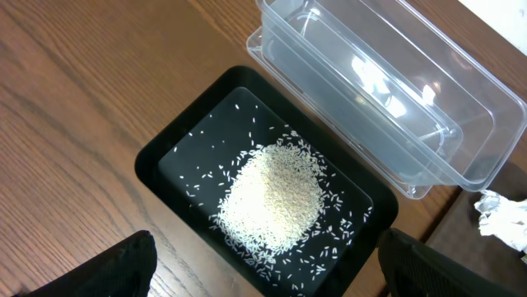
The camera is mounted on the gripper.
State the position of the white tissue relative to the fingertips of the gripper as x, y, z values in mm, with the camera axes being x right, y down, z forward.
(313, 50, 251)

